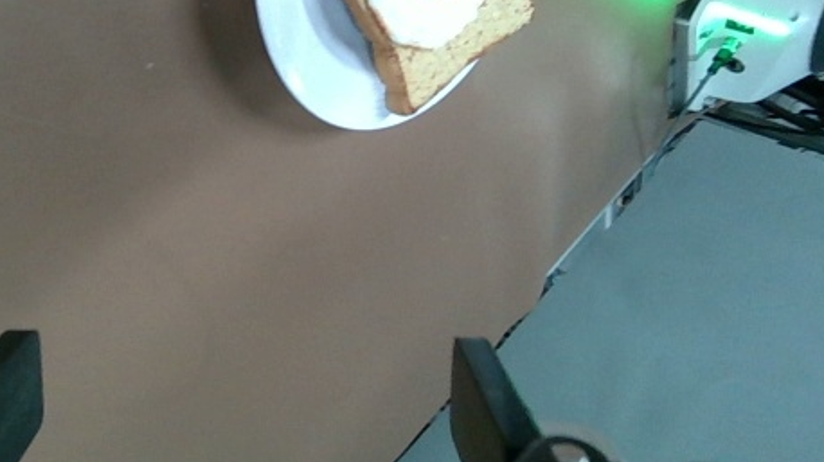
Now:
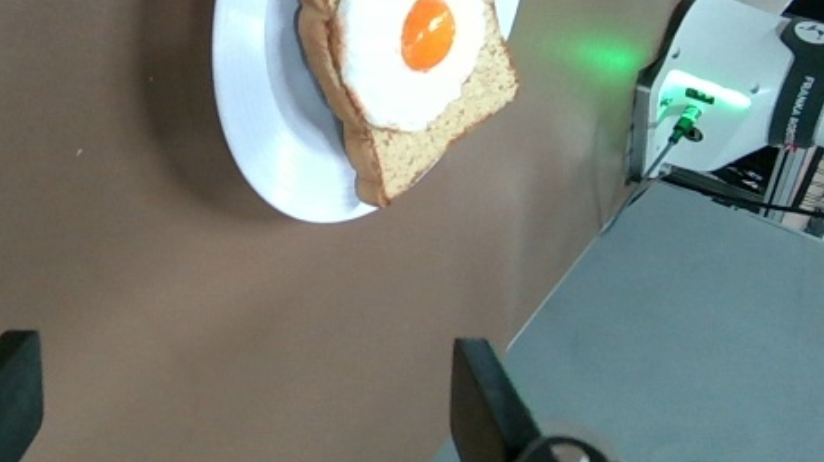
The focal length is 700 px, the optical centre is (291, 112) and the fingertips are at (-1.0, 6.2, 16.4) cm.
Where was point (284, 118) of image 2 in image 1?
[320, 40]
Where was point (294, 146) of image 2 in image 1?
[329, 63]
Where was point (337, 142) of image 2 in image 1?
[368, 61]
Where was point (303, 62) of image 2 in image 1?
out of view
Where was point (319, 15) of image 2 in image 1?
out of view
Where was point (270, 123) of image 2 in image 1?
[308, 43]
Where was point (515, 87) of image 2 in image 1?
[531, 10]
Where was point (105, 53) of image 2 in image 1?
out of view
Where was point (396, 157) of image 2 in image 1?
[419, 71]
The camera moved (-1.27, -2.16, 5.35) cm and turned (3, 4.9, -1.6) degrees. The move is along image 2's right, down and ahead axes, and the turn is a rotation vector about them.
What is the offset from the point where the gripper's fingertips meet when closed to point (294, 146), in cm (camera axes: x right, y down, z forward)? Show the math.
Same point in image 1: (329, 63)
Lens distortion: small
With the camera's turn undone = (329, 63) rotated by (-3, -4.9, 1.6) degrees = (270, 100)
Shift in y = 100 - 146 = -46 px
Pixels from centre = 100 - 112 = -12 px
Depth = (focal length × move down - pixels from centre × move ahead) / shift = (700 × (-2.16) - (-12) × 5.35) / (-46) = (-1512 - (-64.2)) / (-46) = -1447.8 / (-46) = 31.5 cm
Right of the camera = (x - centre x) × depth / focal length = (294 - 291) × 31.5 / 700 = 0.1 cm
Down from the camera = (y - centre y) × depth / focal length = (146 - 112) × 31.5 / 700 = 1.5 cm
Offset = (right, down, depth) - fingertips = (0.1, 1.5, 31.5) - (-1.0, 6.2, 16.4) = (1.1, -4.7, 15.1) cm
If I closed now, would that point be between the fingertips? no
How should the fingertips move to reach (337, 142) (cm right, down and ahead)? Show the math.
Same point in image 1: (368, 61)
Lens distortion: small
With the camera's turn undone = (368, 61) rotated by (-3, -4.9, 1.6) degrees = (309, 99)
Shift in y = 99 - 142 = -43 px
Pixels from centre = 99 - 112 = -13 px
Depth = (focal length × move down - pixels from centre × move ahead) / shift = (700 × (-2.16) - (-13) × 5.35) / (-43) = (-1512 - (-69.55)) / (-43) = -1442.45 / (-43) = 33.5 cm
Right of the camera = (x - centre x) × depth / focal length = (337 - 291) × 33.5 / 700 = 2.2 cm
Down from the camera = (y - centre y) × depth / focal length = (142 - 112) × 33.5 / 700 = 1.4 cm
Offset = (right, down, depth) - fingertips = (2.2, 1.4, 33.5) - (-1.0, 6.2, 16.4) = (3.2, -4.8, 17.1) cm
If I closed now, would that point be between the fingertips? no
